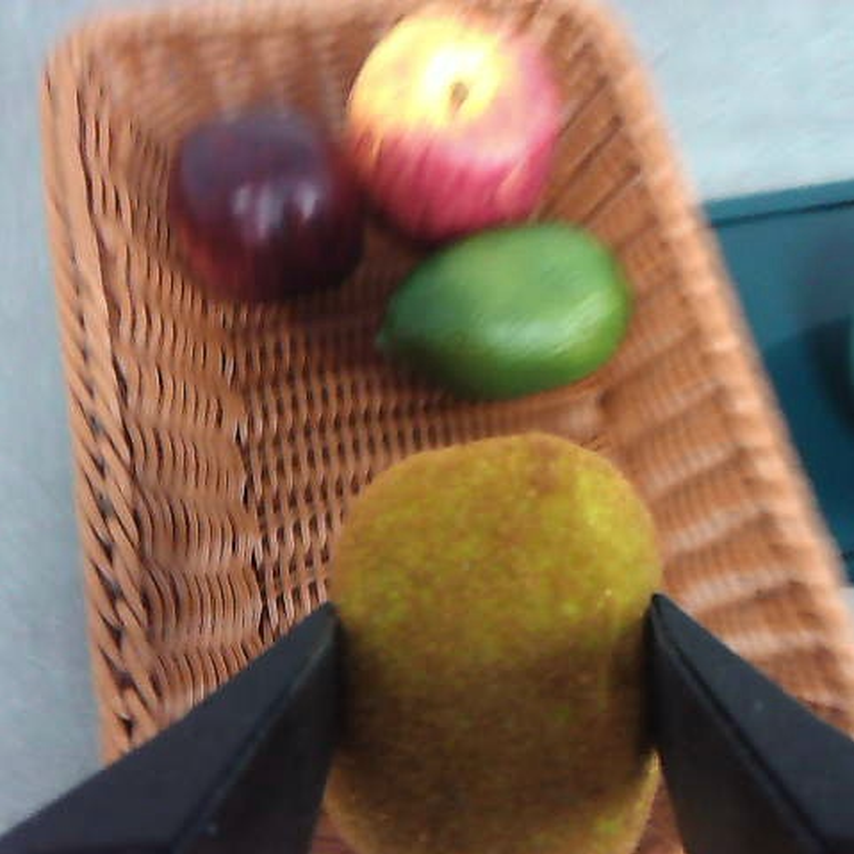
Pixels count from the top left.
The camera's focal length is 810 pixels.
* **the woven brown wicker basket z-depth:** 21.9 cm
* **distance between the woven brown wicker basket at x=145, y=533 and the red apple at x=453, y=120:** 15.1 cm
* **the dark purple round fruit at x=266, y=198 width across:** 5.6 cm
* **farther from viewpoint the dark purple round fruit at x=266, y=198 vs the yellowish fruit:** the dark purple round fruit
